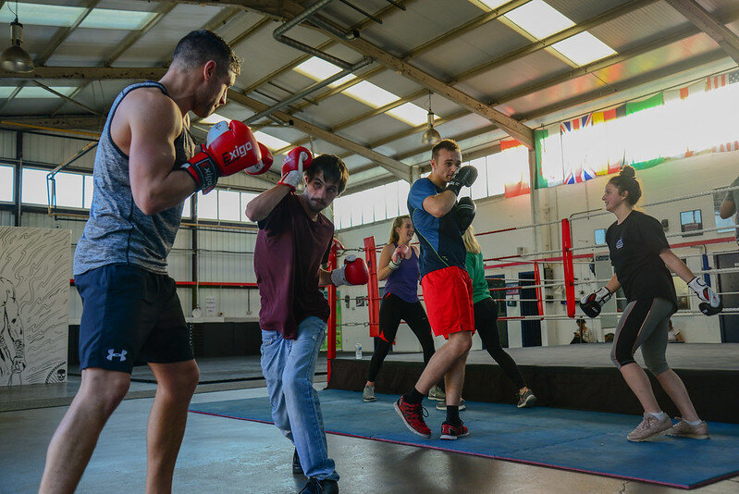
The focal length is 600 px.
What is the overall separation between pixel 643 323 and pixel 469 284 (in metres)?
0.89

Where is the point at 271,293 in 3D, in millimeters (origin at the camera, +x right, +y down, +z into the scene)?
(-398, 189, 2416)

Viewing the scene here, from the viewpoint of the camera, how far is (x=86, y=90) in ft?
46.6

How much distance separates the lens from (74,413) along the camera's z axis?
1.42m

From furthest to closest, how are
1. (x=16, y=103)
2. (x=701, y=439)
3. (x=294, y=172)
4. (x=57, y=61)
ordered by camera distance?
(x=16, y=103) → (x=57, y=61) → (x=701, y=439) → (x=294, y=172)

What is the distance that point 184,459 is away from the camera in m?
2.88

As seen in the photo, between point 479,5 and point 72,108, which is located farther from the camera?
point 72,108

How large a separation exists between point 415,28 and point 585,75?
3272 mm

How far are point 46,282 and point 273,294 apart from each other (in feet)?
24.1

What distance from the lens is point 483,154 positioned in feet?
46.9

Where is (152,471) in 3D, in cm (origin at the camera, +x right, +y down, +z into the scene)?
(-64, 66, 174)

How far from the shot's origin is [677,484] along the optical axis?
2.10 m

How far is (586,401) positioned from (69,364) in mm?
14817

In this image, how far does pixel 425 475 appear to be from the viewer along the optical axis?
2.41 m

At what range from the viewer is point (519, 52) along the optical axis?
1064 centimetres

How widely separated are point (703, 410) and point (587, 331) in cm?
868

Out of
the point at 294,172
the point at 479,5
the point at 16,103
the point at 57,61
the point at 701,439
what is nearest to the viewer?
the point at 294,172

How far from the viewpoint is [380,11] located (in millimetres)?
10320

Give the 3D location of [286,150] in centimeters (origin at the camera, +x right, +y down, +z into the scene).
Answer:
(-234, -271, 1672)

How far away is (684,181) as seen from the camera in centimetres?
1057

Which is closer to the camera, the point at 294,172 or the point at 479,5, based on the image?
the point at 294,172

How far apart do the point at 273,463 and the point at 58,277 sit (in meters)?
7.07
